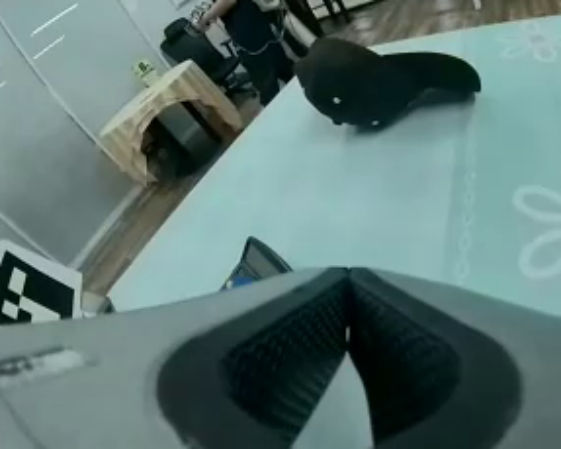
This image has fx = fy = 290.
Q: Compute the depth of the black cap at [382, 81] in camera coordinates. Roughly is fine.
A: 31 centimeters
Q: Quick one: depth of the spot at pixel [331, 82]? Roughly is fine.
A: 35 centimeters
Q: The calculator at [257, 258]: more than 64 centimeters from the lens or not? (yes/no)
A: no
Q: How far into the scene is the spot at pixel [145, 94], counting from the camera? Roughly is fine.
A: 232 centimeters
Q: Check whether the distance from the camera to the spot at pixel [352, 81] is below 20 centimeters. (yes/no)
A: no
